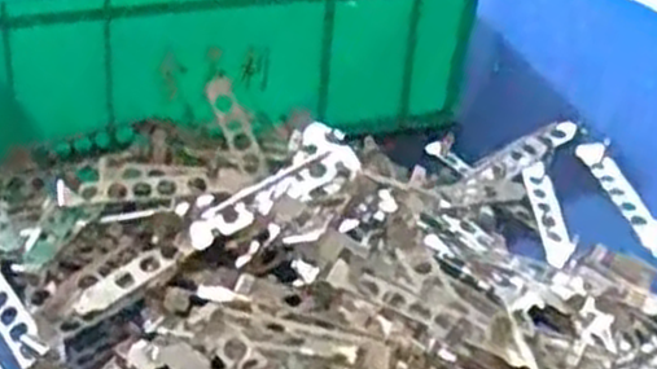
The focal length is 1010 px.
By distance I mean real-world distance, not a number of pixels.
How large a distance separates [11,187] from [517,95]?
0.43 meters

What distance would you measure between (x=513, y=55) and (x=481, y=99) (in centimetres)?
8.6

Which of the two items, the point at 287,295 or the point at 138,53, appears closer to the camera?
the point at 287,295

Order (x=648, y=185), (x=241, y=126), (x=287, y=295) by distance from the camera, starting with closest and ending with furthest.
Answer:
(x=287, y=295)
(x=241, y=126)
(x=648, y=185)

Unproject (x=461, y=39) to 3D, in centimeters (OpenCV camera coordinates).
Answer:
(10.1, -11.0, 77.6)

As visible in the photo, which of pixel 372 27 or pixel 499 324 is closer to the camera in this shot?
pixel 499 324

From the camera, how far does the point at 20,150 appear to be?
0.69 metres

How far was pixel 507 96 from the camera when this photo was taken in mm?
865

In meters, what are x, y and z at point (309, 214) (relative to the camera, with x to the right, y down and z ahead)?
(-0.012, 0.018, 0.627)

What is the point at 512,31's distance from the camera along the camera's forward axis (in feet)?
3.08

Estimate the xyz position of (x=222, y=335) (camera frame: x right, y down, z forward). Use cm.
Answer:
(-5.6, 8.0, 53.9)

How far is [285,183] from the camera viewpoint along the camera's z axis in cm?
62.5

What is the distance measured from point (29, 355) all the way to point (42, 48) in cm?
21.5

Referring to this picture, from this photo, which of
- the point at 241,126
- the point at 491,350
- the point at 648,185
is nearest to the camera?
the point at 491,350

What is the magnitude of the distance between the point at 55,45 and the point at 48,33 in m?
0.01

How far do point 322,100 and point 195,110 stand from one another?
0.10 meters

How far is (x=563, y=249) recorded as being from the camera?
2.246 feet

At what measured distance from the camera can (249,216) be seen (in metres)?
0.63

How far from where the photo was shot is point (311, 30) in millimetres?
731

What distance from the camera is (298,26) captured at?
0.73 metres

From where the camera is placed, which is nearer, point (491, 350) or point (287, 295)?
point (491, 350)

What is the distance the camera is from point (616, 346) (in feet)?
1.88

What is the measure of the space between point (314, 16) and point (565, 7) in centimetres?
40.3
